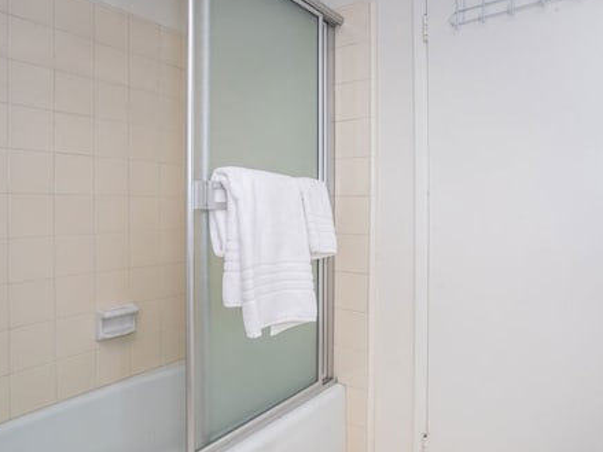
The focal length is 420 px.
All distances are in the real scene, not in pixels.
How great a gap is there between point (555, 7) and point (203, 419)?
1680 mm

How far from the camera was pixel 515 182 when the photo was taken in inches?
56.8

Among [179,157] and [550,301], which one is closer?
[550,301]

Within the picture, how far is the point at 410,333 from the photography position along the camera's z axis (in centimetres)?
167

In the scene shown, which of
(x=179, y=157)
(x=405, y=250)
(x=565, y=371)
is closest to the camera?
(x=565, y=371)

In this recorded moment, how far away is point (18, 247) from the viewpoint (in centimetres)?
149

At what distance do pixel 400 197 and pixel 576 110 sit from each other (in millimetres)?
628

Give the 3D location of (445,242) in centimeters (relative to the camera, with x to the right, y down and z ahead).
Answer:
(53, 6, 158)

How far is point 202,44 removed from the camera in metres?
1.19

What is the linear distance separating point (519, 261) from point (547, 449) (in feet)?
2.00

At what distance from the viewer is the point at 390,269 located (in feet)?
5.60

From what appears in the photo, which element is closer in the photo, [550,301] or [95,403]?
[550,301]

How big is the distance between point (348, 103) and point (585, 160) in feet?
2.85

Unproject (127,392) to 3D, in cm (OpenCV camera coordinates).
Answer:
(-75, 71, 183)

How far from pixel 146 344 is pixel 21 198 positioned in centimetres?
83

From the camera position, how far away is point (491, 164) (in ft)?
4.86

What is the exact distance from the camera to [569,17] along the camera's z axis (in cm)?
133

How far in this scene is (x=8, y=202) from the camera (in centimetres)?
145

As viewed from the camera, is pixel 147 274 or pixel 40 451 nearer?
pixel 40 451

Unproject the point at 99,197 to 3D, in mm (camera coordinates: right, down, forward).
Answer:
(-850, -123, 1747)

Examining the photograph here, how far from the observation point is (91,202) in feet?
5.63

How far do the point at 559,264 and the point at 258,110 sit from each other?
1.10 meters

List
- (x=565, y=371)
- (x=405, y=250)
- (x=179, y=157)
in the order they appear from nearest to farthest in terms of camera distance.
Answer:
1. (x=565, y=371)
2. (x=405, y=250)
3. (x=179, y=157)
